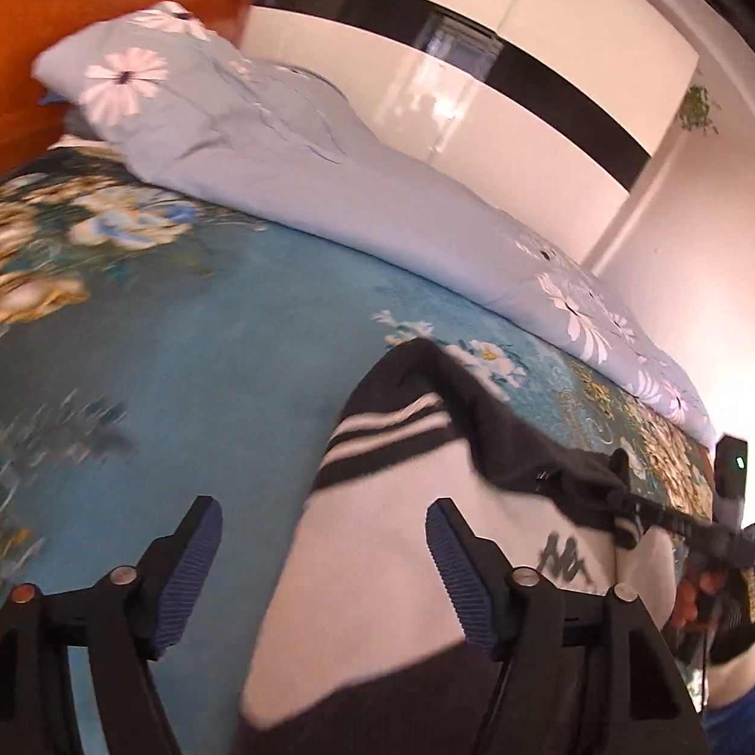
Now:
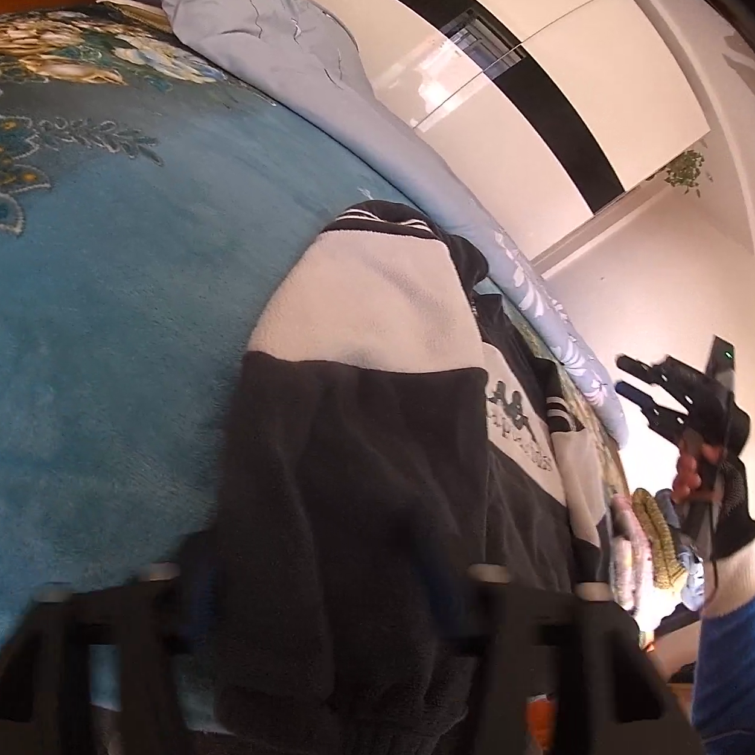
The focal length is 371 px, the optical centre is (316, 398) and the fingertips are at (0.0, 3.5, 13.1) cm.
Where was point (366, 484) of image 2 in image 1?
out of view
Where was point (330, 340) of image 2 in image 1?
[317, 683]
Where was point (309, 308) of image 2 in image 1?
[293, 638]
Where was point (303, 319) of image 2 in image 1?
[288, 660]
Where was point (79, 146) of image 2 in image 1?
[53, 460]
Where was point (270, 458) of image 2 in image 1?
out of view
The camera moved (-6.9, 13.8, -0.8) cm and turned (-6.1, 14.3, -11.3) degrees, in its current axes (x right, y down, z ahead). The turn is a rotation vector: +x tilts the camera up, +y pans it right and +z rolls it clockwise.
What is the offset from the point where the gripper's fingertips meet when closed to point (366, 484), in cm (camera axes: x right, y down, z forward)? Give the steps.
In image 1: out of view, so can't triangulate
Depth by eye ~ 12.7 cm
Right of the camera = (x - centre x) * depth / focal length = (366 - 316) * 12.7 / 371 = 1.7 cm
Down from the camera = (y - centre y) * depth / focal length = (484 - 398) * 12.7 / 371 = 2.9 cm
Offset = (right, down, depth) - fingertips = (1.7, 2.9, 12.7) - (0.0, 3.5, 13.1) = (1.7, -0.6, -0.4) cm
If I closed now, would that point be between the fingertips? yes
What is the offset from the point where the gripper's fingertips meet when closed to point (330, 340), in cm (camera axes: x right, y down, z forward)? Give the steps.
In image 1: (317, 683)
Lens distortion: too large to triangulate
Depth by eye ~ 16.3 cm
Right of the camera = (x - centre x) * depth / focal length = (330 - 316) * 16.3 / 371 = 0.6 cm
Down from the camera = (y - centre y) * depth / focal length = (340 - 398) * 16.3 / 371 = -2.5 cm
Offset = (right, down, depth) - fingertips = (0.6, -2.5, 16.3) - (0.0, 3.5, 13.1) = (0.6, -6.0, 3.2) cm
If I closed now, would that point be between the fingertips? no
